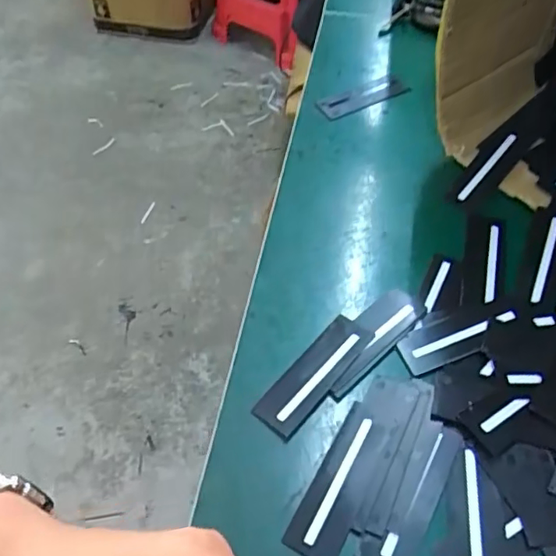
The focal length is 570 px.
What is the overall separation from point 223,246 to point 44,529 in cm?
123.3

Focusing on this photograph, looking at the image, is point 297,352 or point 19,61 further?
point 19,61

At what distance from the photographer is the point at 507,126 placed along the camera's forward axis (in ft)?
1.66

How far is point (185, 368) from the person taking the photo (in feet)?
3.99

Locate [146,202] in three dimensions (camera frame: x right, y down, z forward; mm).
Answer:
(-350, -201, 1516)

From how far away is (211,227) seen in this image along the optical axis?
1475 millimetres

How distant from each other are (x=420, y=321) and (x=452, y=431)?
0.08 metres

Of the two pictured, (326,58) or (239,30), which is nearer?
(326,58)

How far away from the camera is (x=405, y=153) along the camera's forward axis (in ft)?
1.69

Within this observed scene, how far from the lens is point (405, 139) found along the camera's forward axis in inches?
20.81

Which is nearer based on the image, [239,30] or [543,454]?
[543,454]

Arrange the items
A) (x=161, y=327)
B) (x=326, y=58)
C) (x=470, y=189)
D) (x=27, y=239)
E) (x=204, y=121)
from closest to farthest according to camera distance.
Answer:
(x=470, y=189), (x=326, y=58), (x=161, y=327), (x=27, y=239), (x=204, y=121)

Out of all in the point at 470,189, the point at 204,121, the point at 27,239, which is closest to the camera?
the point at 470,189

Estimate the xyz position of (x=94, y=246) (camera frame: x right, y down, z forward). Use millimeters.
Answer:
(-465, -79, 1450)

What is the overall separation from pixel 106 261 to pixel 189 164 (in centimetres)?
34.2

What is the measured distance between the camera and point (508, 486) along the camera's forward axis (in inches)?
12.92

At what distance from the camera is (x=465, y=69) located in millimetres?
473

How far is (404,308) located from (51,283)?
3.823ft

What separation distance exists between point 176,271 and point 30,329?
357 millimetres

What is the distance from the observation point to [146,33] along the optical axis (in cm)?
209.9

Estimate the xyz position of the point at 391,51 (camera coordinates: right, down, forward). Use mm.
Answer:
(123, -244, 616)

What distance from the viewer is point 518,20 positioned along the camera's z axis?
0.50 metres

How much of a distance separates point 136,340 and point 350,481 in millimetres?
1001
